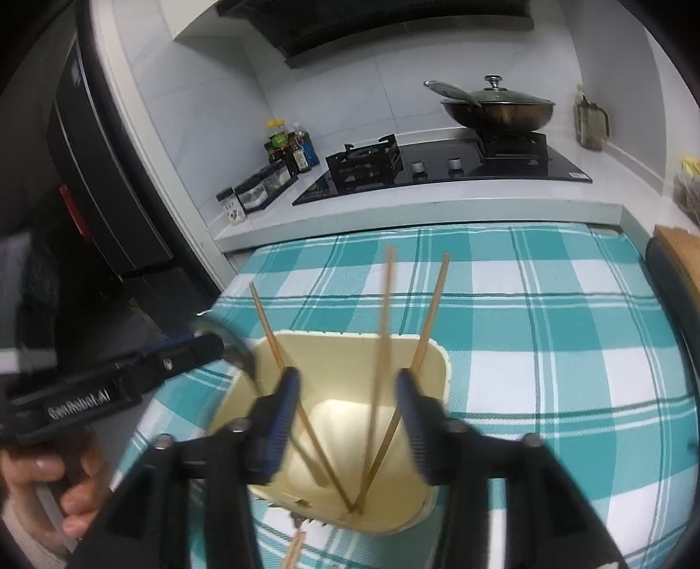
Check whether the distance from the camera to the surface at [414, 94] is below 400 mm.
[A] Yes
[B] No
[B] No
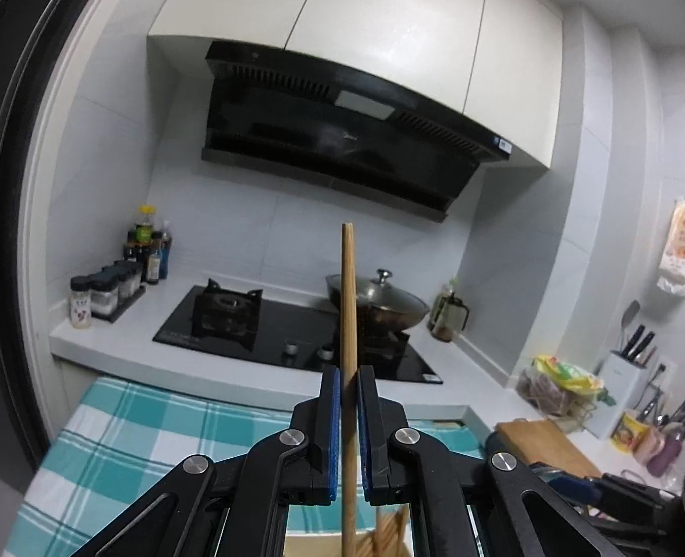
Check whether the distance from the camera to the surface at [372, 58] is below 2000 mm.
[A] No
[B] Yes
[B] Yes
